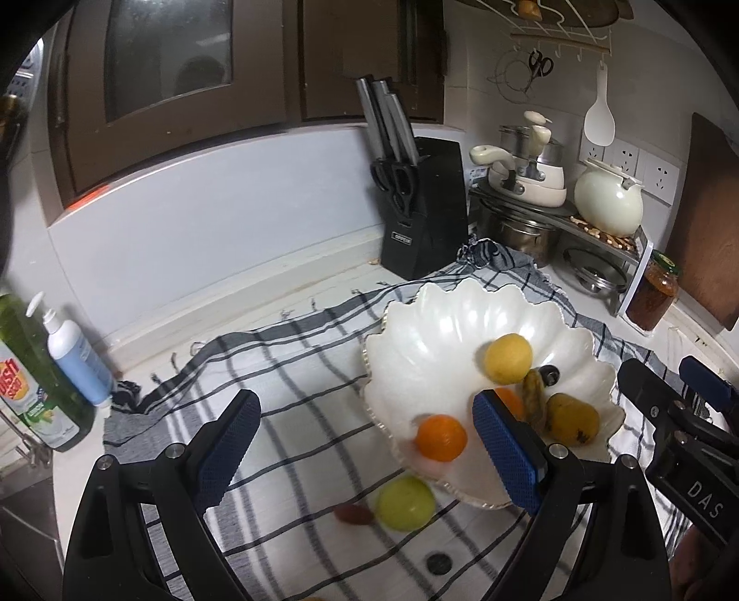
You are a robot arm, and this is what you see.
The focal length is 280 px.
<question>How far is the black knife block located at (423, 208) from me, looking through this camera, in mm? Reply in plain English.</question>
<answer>From the viewpoint of this photo, the black knife block located at (423, 208) is 398 mm away.</answer>
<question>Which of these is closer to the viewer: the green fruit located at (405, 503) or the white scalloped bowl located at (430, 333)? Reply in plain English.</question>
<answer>Between the green fruit located at (405, 503) and the white scalloped bowl located at (430, 333), the one more in the foreground is the green fruit.</answer>
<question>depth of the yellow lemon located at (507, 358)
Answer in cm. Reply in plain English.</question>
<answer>The yellow lemon located at (507, 358) has a depth from the camera of 27.6 cm.</answer>
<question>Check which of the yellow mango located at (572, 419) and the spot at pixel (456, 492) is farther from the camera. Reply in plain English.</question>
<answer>Comparing the yellow mango located at (572, 419) with the spot at pixel (456, 492), the object at greater depth is the yellow mango located at (572, 419).</answer>
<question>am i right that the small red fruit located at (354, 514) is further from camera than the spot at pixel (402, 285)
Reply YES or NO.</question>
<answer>NO</answer>
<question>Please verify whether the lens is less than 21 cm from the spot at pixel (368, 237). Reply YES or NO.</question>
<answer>NO</answer>
